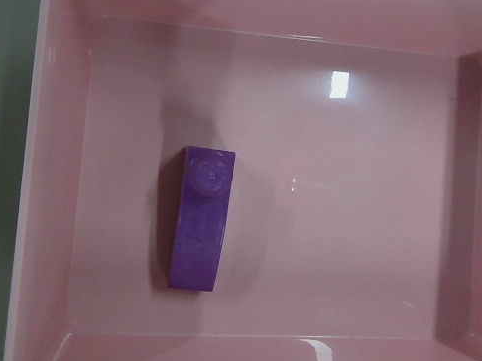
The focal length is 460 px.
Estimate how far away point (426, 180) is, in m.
0.391
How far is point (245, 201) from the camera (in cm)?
35.9
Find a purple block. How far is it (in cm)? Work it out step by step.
Pixel: (206, 180)
Edges: (192, 288), (211, 149)
Span in pixels = sqrt((211 - 192)^2 + (288 - 149)^2) = 140 px
Real span ≈ 10.3 cm
Distance = focal length * real span / span in pixels = 460 * 10.3 / 140 = 33.8 cm
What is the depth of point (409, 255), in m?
0.385
